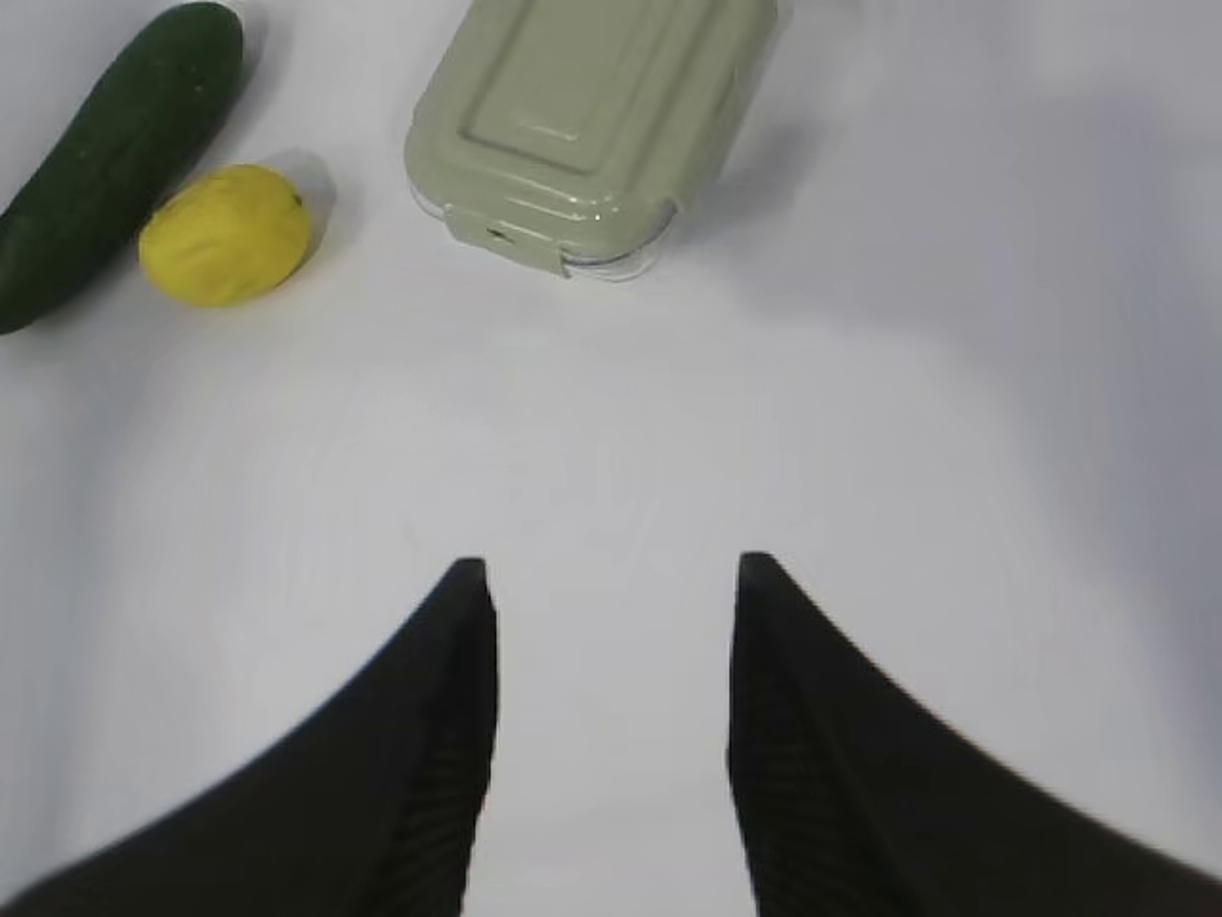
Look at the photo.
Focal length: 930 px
How long is the lemon at pixel <231, 237>, measured along its longest visible side (centimetres)? 6.5 cm
I'd like to know which is nearer the camera: the lunch box at pixel <575, 123> or the cucumber at pixel <159, 104>. the lunch box
How much distance lies between the lunch box at pixel <575, 123> and the lemon at pixel <231, 237>, point to point (centimetres)? 14.3 cm
